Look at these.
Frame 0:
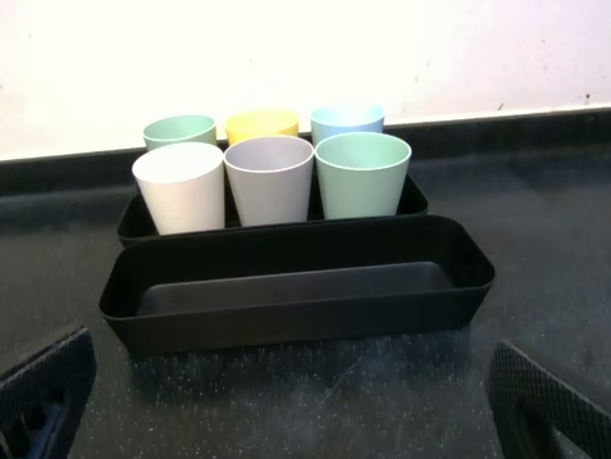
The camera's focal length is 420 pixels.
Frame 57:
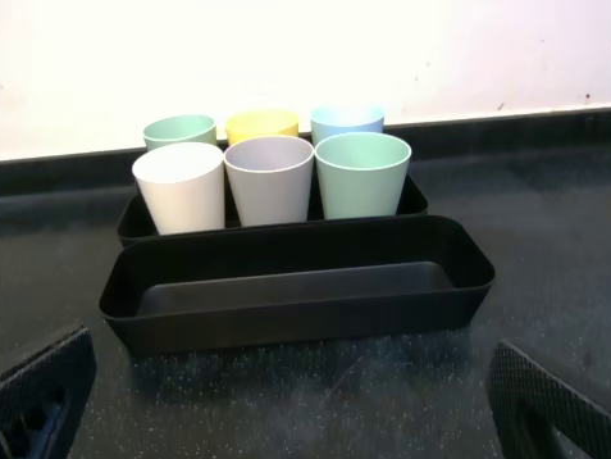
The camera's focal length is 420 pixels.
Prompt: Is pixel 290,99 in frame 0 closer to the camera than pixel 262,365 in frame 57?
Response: no

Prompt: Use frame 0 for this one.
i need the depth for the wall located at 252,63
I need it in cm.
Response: approximately 44.8 cm

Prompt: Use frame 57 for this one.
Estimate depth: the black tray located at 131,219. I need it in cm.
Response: approximately 36.0 cm

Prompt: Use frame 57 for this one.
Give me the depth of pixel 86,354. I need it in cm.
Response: approximately 9.1 cm

